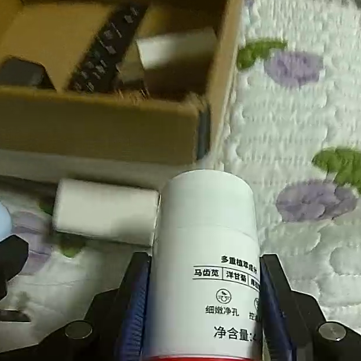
[request] So how far away from us is point (279, 219) in this picture, in m? A rough figure will do. Reply in plain English.
[reply] From the lens, point (279, 219) is about 0.20 metres away.
[request] Looking at this photo, what's the depth of the white bottle seen at (205, 285), in m? A rough figure will do. Reply in plain English.
[reply] Measured from the camera, the white bottle seen at (205, 285) is 0.09 metres away.
[request] Depth of point (91, 159) from the viewer, in m? A rough figure will do. Reply in plain English.
[reply] The camera sees point (91, 159) at a depth of 0.16 metres.
[request] What depth does the camera see point (345, 130) at, in m? A rough figure will do. Reply in plain English.
[reply] Seen from the camera, point (345, 130) lies at a depth of 0.22 metres.
[request] What's the depth of point (102, 270) in this frame, in m? A rough figure will do. Reply in plain English.
[reply] Point (102, 270) lies at roughly 0.19 metres from the camera.
[request] Tell me the distance from the viewpoint to point (96, 61). Report lengths in m. A rough figure will do. Reply in plain English.
[reply] As far as I can tell, point (96, 61) is 0.25 metres from the camera.
[request] I'd like the distance from the camera to point (230, 186). Report lengths in m. A rough figure will do. Reply in plain English.
[reply] Measured from the camera, point (230, 186) is 0.12 metres away.
